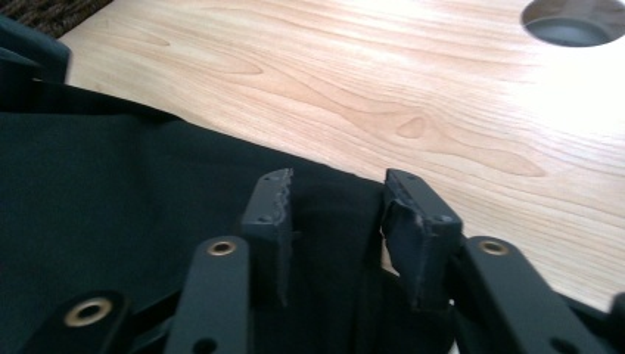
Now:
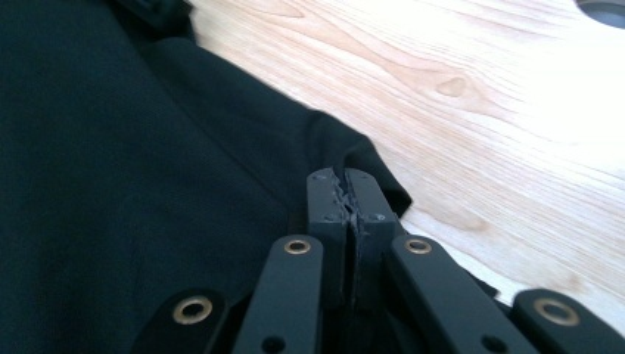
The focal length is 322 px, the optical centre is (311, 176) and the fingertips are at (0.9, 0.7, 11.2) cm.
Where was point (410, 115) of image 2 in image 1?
[373, 163]
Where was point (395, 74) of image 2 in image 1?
[355, 121]
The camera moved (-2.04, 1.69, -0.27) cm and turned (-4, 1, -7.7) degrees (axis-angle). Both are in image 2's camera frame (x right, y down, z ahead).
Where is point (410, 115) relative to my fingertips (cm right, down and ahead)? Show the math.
Same point in image 1: (373, 163)
Lens distortion: small
Without the rotation = (373, 163) rotated by (4, -1, 7.7) degrees = (370, 149)
Disparity in x = 370 - 410 = -40 px
Pixels from centre = 370 - 311 = 59 px
Depth = (focal length * move right - pixels from centre * move ahead) / disparity = (322 * (-2.04) - 59 * (-0.27)) / (-40) = (-656.88 - (-15.93)) / (-40) = -640.95 / (-40) = 16.0 cm
Right of the camera = (x - centre x) * depth / focal length = (410 - 311) * 16.0 / 322 = 4.9 cm
Down from the camera = (y - centre y) * depth / focal length = (115 - 176) * 16.0 / 322 = -3.0 cm
Offset = (right, down, depth) - fingertips = (4.9, -3.0, 16.0) - (0.9, 0.7, 11.2) = (4.0, -3.7, 4.8) cm
Between the fingers? no
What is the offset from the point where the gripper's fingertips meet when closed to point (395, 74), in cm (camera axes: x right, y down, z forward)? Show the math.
Same point in image 1: (355, 121)
Lens distortion: small
Without the rotation = (355, 121) rotated by (4, -1, 7.7) degrees = (358, 104)
Disparity in x = 358 - 395 = -37 px
Pixels from centre = 358 - 311 = 47 px
Depth = (focal length * move right - pixels from centre * move ahead) / disparity = (322 * (-2.04) - 47 * (-0.27)) / (-37) = (-656.88 - (-12.69)) / (-37) = -644.19 / (-37) = 17.4 cm
Right of the camera = (x - centre x) * depth / focal length = (395 - 311) * 17.4 / 322 = 4.5 cm
Down from the camera = (y - centre y) * depth / focal length = (74 - 176) * 17.4 / 322 = -5.5 cm
Offset = (right, down, depth) - fingertips = (4.5, -5.5, 17.4) - (0.9, 0.7, 11.2) = (3.6, -6.2, 6.2) cm
Between the fingers? no
